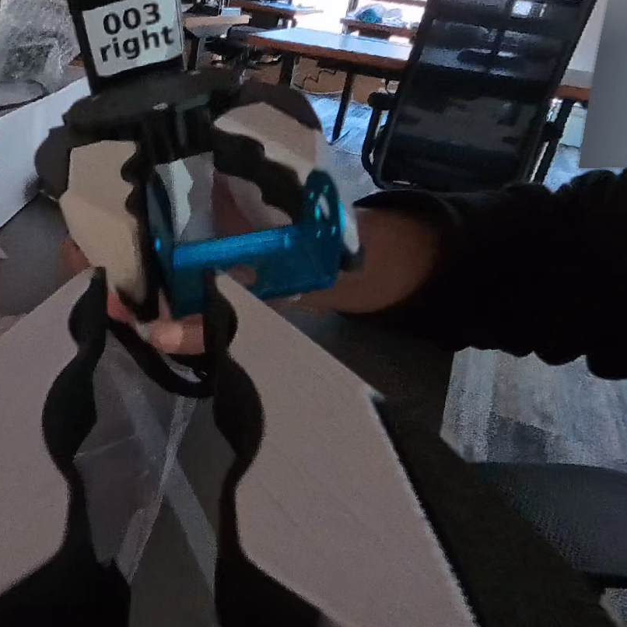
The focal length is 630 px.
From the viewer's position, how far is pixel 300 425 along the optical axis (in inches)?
3.61

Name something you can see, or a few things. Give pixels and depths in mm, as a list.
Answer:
- black chair (476, 80): 2259 mm
- blue U-shaped metal bracket (258, 254): 164 mm

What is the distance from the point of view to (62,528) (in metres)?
0.068

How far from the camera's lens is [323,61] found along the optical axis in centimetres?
249.4

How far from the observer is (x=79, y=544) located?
0.068m

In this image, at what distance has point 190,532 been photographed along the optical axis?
0.835 ft

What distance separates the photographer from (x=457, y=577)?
7.4cm
